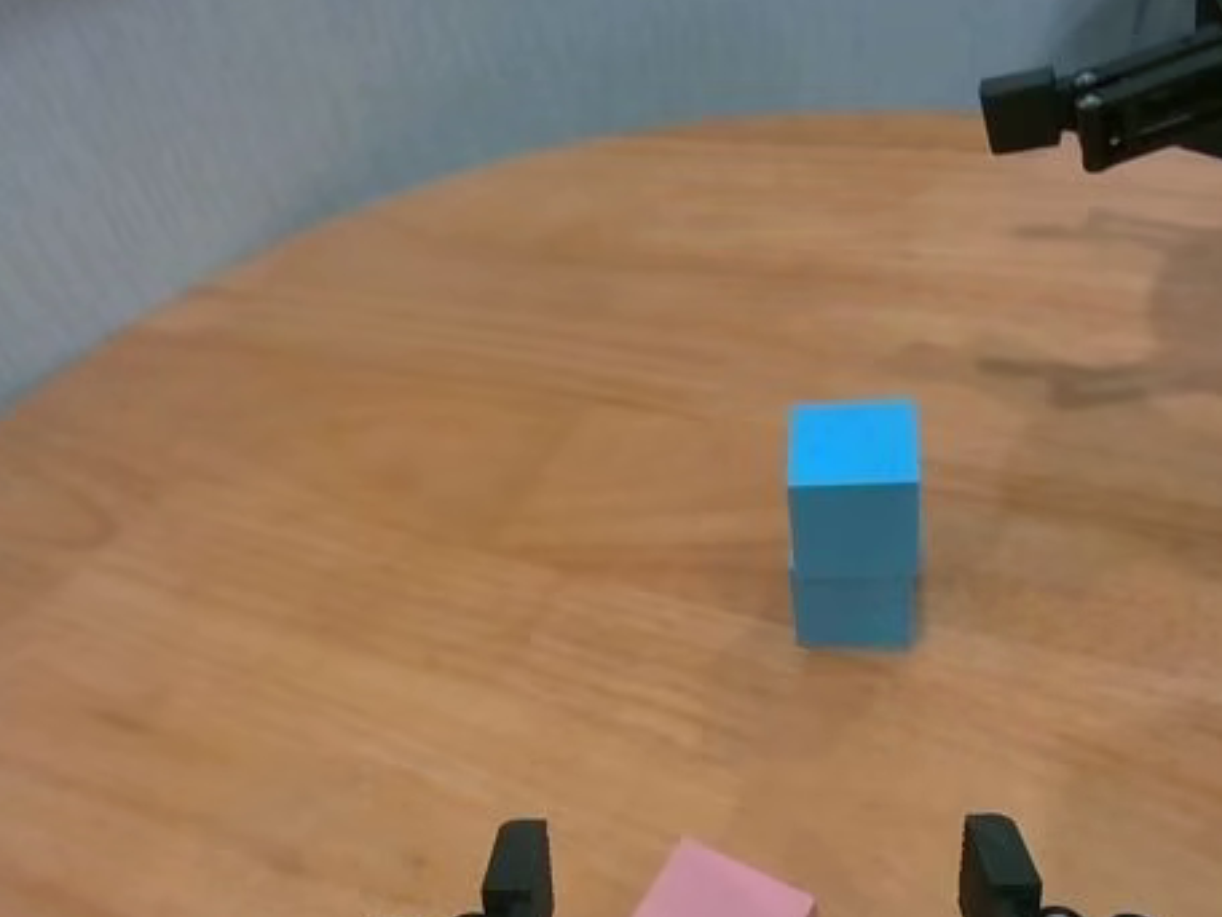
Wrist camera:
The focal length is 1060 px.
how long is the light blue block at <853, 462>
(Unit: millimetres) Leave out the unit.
41
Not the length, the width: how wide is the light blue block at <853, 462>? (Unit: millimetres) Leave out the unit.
29
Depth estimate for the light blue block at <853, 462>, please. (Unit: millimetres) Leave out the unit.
238
